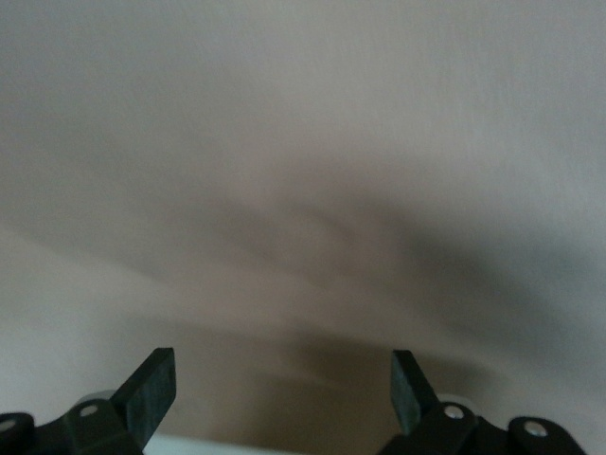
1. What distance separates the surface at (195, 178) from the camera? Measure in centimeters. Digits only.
19.3
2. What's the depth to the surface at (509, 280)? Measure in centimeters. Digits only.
20.6
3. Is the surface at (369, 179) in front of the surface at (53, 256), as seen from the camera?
yes
